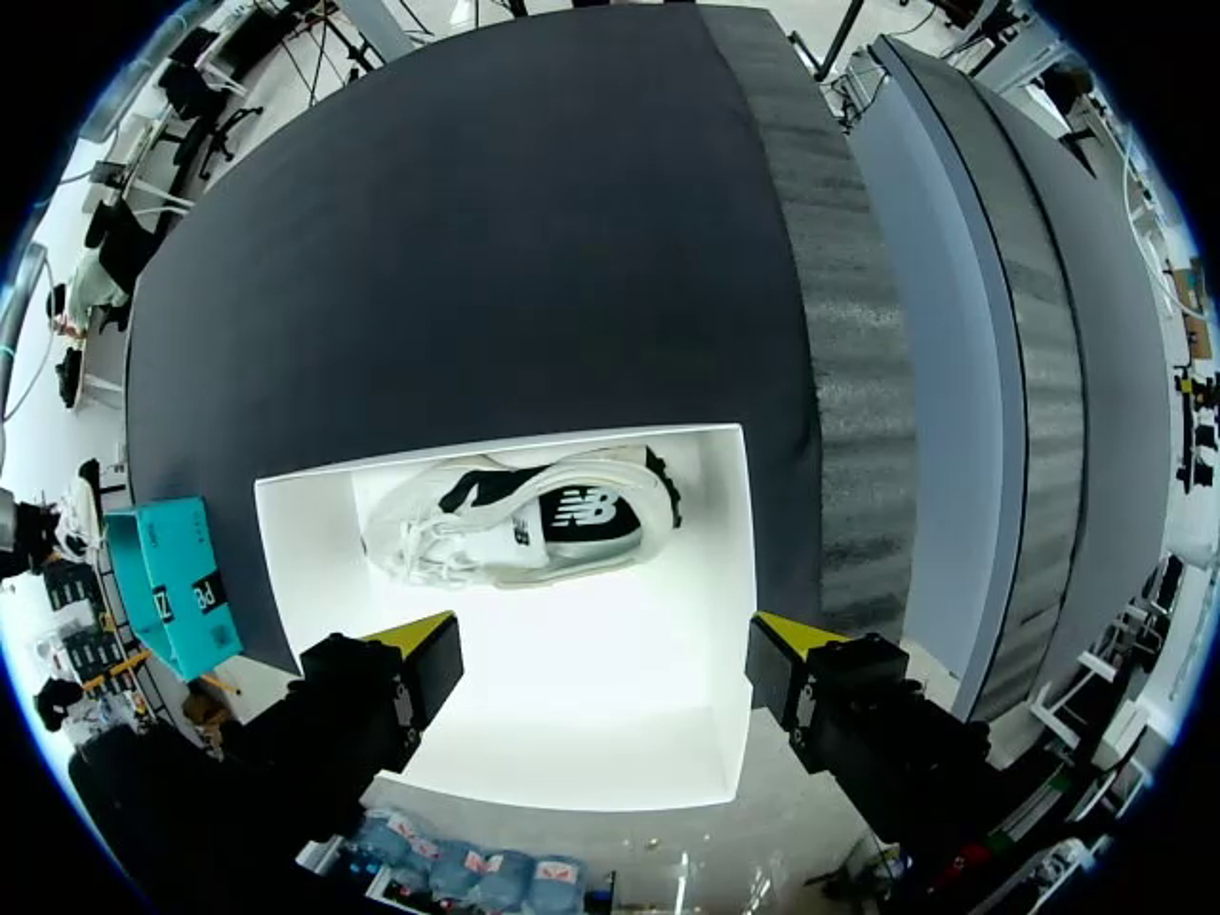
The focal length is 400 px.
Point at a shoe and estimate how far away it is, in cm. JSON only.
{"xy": [477, 519], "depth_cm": 29.1}
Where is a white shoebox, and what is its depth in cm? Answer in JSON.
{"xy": [599, 696], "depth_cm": 37.9}
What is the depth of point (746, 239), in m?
0.326
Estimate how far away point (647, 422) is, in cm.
35.2
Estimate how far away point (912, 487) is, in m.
0.335
